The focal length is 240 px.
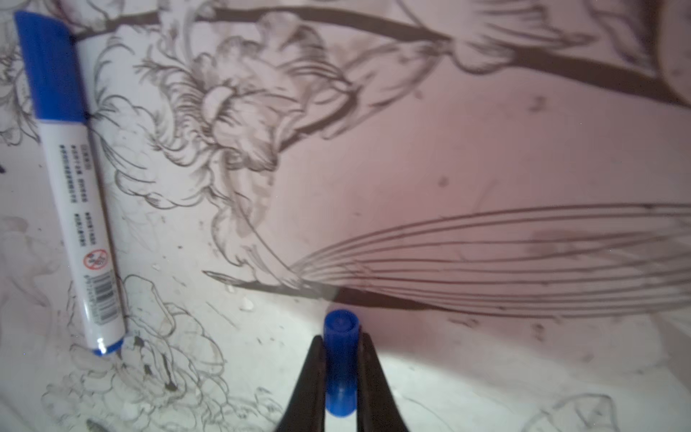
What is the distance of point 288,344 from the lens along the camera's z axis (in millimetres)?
107

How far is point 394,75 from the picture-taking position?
2.90 inches

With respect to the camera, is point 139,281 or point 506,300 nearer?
point 506,300

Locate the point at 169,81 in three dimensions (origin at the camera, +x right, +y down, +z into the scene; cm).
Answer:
(-6.3, -4.5, 9.1)

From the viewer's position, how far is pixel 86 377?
0.150 meters

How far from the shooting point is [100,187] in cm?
11.1

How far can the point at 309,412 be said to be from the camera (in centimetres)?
6.1

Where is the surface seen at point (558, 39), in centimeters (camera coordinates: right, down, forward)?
(5.7, -4.2, 6.3)

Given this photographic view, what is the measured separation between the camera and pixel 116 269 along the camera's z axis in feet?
0.399

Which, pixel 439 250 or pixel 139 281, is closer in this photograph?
pixel 439 250

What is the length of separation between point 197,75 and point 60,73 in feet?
0.177

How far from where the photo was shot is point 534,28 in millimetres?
64

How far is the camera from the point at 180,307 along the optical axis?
117mm

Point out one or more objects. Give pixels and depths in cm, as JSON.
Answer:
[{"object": "cap", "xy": [339, 359], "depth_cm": 8.6}]

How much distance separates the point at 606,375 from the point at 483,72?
0.327 feet

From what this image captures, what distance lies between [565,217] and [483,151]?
0.030 meters

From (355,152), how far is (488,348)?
81 millimetres
